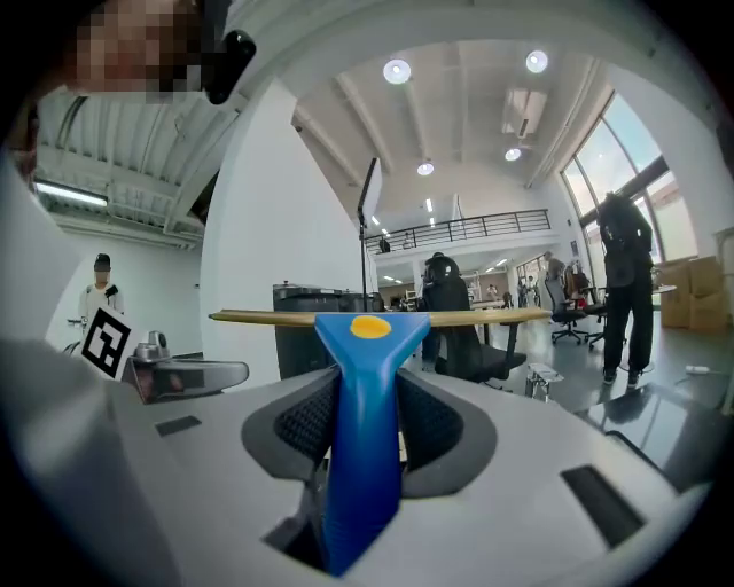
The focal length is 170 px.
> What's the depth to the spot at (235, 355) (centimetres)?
Maybe 50.0 cm.
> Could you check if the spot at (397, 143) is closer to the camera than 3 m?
no
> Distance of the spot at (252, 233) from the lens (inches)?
The spot at (252, 233) sits about 24.3 in away.
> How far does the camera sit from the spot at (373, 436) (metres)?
About 0.069 m.
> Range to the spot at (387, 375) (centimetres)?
Depth: 8.9 cm.
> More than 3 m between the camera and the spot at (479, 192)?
yes
